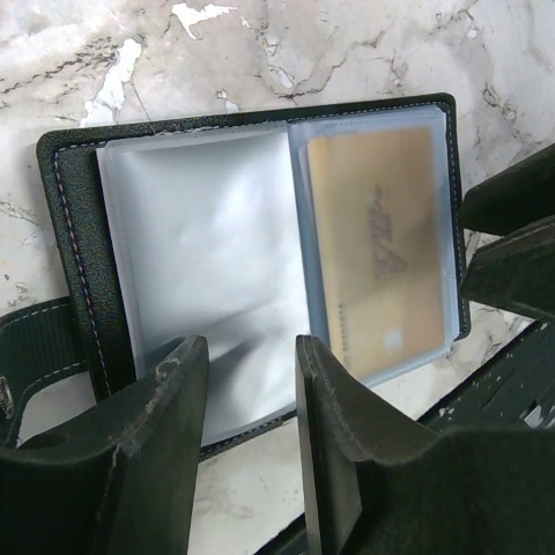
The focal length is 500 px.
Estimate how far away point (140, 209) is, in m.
0.13
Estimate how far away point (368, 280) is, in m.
0.18
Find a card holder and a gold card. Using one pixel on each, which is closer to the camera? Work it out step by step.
Card holder: pixel (115, 349), depth ≈ 13.5 cm
Gold card: pixel (372, 185), depth ≈ 17.3 cm
Comparison: 13.5 < 17.3
Closer: card holder
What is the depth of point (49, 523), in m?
0.05
